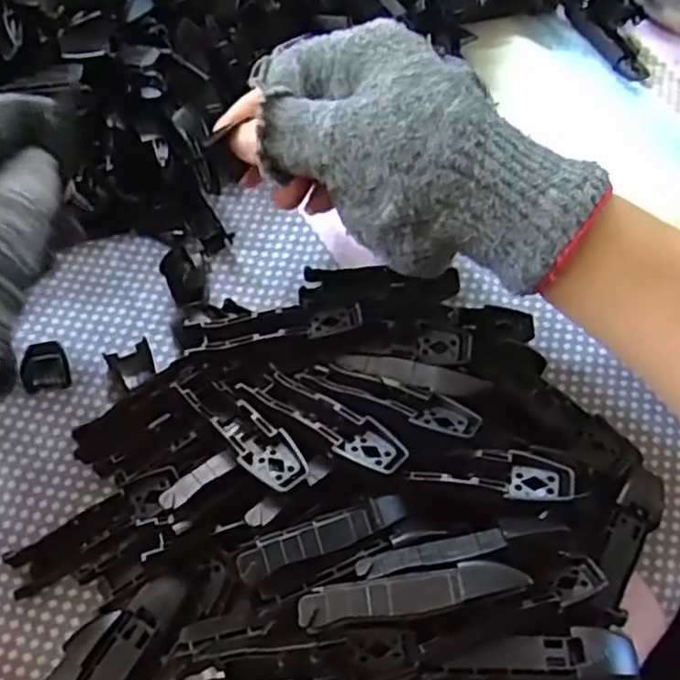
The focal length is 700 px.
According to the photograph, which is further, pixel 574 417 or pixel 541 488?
pixel 574 417

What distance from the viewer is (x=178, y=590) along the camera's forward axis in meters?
0.251

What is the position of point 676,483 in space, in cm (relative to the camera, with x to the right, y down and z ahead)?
(13.9, 5.9, 28.6)

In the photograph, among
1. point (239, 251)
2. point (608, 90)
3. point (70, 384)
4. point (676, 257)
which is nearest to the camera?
point (676, 257)

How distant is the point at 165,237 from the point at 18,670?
0.630ft

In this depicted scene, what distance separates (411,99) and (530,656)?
18.5 cm

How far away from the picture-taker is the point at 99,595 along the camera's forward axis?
264 millimetres

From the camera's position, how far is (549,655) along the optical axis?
0.218 meters

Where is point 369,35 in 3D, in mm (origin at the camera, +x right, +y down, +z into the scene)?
(11, -110, 255)

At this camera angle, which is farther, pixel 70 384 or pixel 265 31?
pixel 265 31

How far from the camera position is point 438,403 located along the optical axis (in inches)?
9.98

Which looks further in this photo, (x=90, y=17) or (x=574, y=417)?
(x=90, y=17)

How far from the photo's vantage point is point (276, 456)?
24.5 centimetres

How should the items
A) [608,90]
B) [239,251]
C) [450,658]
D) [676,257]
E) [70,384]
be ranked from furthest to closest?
[608,90] > [239,251] > [70,384] > [676,257] > [450,658]

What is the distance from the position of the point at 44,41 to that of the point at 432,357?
0.707ft

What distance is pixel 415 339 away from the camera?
0.283m

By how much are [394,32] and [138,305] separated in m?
0.163

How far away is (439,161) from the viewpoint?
0.234m

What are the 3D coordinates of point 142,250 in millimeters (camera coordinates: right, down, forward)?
(-94, -43, 337)

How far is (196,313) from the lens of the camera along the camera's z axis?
12.29 inches

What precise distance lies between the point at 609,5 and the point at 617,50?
2.7 cm

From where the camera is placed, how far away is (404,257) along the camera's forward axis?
0.890 feet

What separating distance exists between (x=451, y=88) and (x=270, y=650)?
194mm
